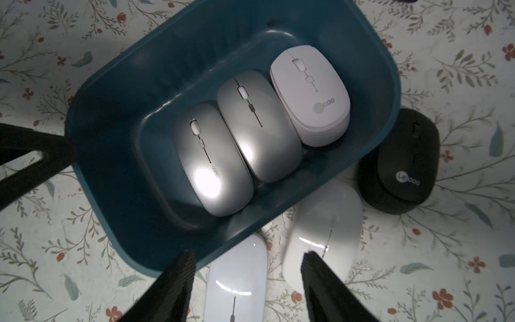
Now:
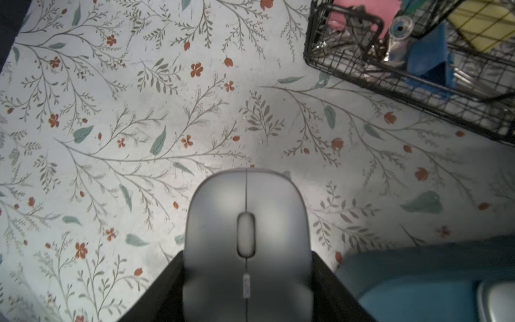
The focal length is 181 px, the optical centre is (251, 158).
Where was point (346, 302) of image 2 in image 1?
on the gripper
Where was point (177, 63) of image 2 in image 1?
out of view
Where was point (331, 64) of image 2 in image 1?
out of view
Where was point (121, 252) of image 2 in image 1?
out of view
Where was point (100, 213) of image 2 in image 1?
out of view
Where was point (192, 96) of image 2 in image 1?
out of view
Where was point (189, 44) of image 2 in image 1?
out of view
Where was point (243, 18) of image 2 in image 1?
out of view
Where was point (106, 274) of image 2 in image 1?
out of view
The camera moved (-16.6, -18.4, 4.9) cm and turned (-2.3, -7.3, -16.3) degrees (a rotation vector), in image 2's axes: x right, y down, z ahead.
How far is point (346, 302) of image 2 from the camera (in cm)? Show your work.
Match in image 1: it moves with the camera, so can't triangulate
Depth by eye ≈ 6.2 cm
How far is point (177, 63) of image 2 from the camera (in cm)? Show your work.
Match in image 1: out of view, so can't triangulate
Depth by eye ≈ 21.2 cm
